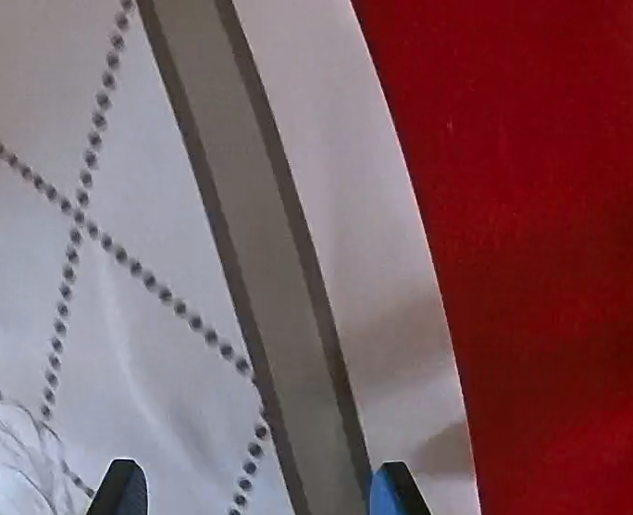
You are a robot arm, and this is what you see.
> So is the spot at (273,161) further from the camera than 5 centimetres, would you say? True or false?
True
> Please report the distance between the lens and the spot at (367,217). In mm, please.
123 millimetres, roughly.
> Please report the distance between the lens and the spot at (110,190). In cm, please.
About 12.9 centimetres from the camera.
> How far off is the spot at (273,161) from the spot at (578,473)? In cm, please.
Straight line: 10.8 centimetres.
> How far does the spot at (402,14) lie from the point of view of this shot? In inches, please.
4.4 inches or so.
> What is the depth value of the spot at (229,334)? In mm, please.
Somewhere near 130 millimetres.
